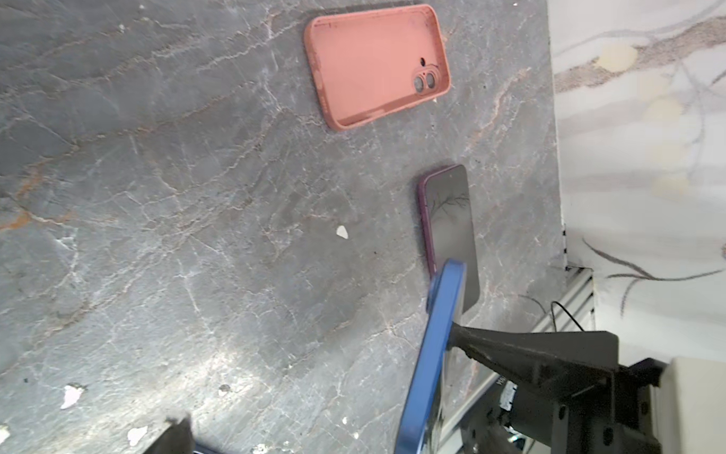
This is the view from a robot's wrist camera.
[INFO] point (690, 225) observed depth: 0.555 metres
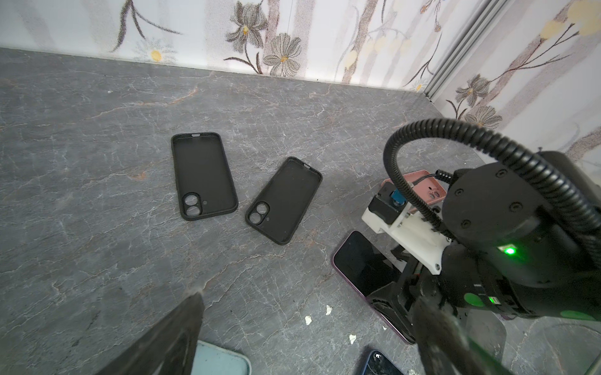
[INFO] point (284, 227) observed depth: 0.319 metres
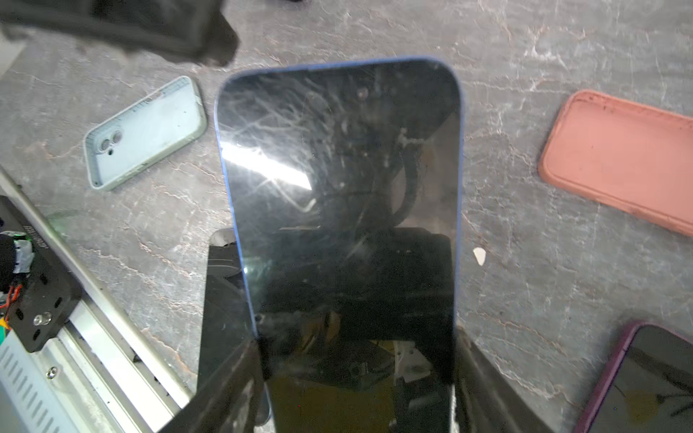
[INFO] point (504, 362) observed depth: 0.173 metres
